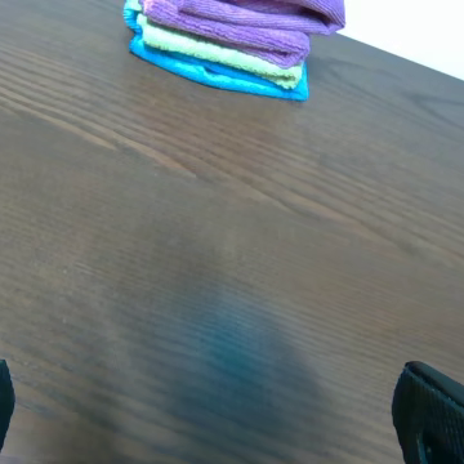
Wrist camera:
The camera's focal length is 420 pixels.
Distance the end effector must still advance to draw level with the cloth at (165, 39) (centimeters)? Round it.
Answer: Approx. 33 centimeters.
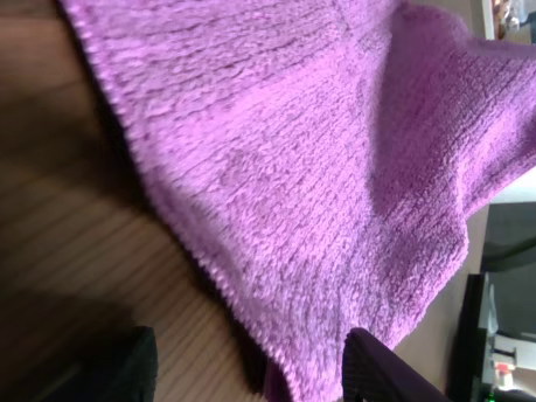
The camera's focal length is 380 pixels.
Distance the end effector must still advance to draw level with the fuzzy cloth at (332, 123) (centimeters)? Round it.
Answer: Approx. 11 centimeters.
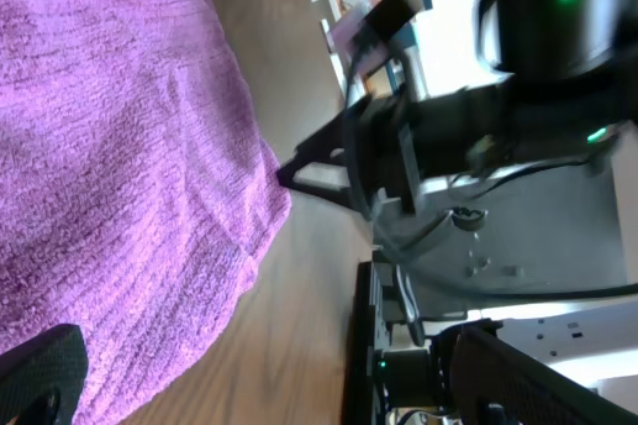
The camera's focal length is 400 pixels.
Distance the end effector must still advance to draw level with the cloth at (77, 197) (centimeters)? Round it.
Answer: Approx. 8 centimeters.
